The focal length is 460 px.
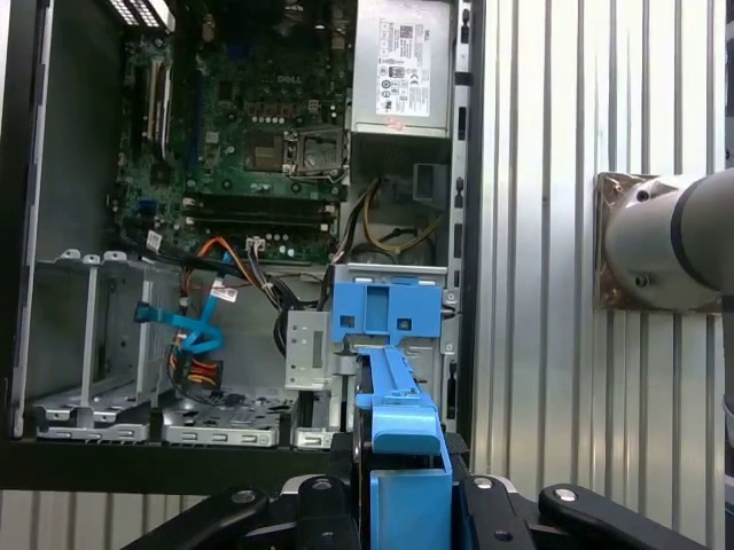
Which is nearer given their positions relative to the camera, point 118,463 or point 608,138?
point 118,463

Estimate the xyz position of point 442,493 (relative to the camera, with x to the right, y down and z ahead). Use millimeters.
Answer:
(20, 55, 117)

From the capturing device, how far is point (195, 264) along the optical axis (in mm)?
431

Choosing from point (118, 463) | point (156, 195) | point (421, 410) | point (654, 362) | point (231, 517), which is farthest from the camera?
point (654, 362)

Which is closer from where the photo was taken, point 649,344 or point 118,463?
point 118,463

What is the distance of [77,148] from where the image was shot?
1.313 feet

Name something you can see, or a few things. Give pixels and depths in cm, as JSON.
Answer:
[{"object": "blue bracket", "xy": [401, 448], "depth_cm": 12.2}]

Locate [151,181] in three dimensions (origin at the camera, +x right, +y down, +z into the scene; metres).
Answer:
(-0.229, -0.106, 0.488)

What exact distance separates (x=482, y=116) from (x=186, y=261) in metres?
0.29

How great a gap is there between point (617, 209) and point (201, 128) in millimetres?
470

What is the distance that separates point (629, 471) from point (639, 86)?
0.45m

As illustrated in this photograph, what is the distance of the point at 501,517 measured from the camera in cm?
9.7

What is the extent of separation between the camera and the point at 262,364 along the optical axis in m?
0.50

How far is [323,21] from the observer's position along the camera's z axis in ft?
1.42

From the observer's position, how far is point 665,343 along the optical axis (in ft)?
1.73

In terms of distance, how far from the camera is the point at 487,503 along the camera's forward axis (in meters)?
0.10

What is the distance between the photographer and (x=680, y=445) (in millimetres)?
522

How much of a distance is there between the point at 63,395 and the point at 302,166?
307 millimetres
